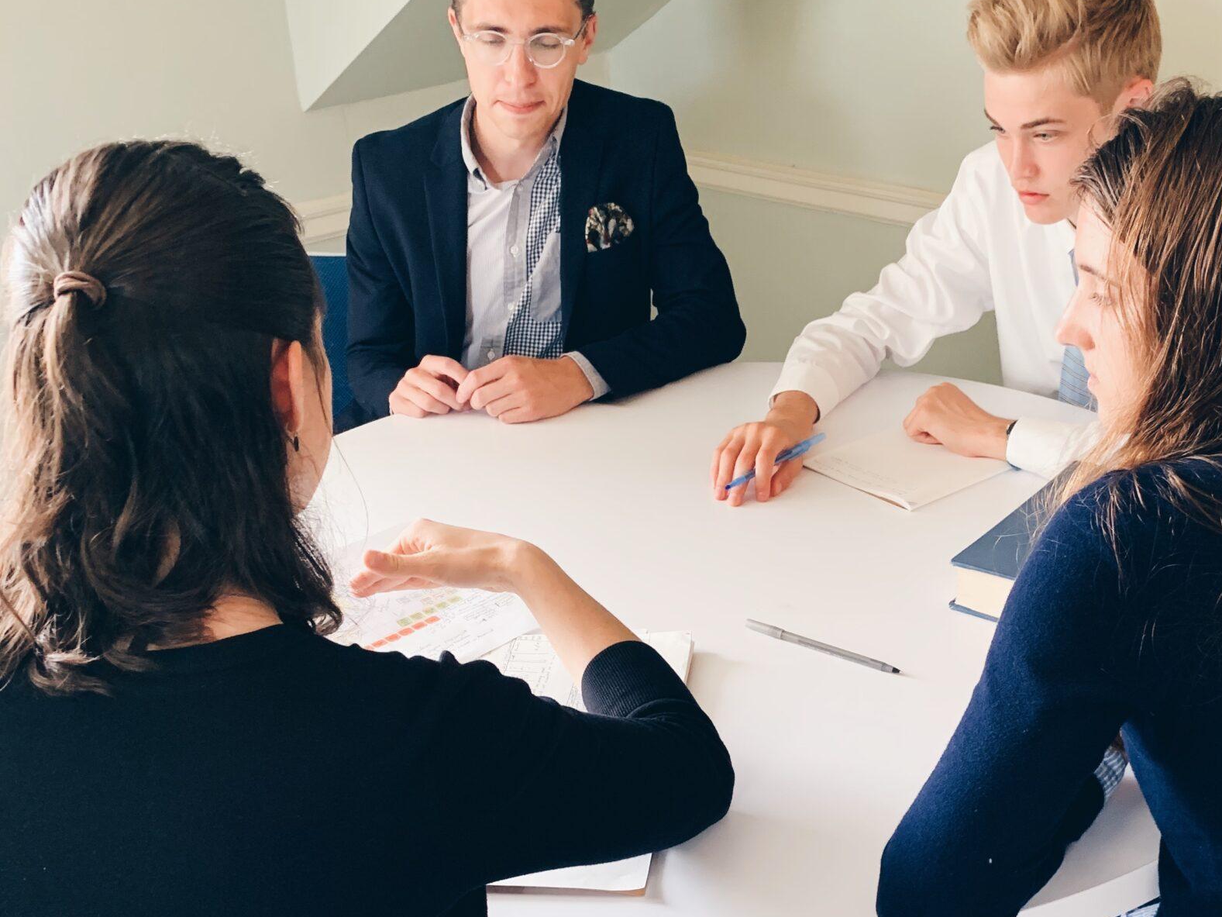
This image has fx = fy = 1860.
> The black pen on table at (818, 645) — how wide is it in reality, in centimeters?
1.1 centimeters
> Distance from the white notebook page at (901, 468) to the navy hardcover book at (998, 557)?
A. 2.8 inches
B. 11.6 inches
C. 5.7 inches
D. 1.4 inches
B
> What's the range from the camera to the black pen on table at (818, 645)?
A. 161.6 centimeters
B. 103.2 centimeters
A
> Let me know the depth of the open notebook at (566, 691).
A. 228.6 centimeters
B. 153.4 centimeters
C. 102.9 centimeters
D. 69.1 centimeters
B
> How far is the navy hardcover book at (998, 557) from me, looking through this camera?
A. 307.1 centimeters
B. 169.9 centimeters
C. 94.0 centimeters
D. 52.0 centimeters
B
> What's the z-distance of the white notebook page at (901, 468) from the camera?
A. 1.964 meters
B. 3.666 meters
A
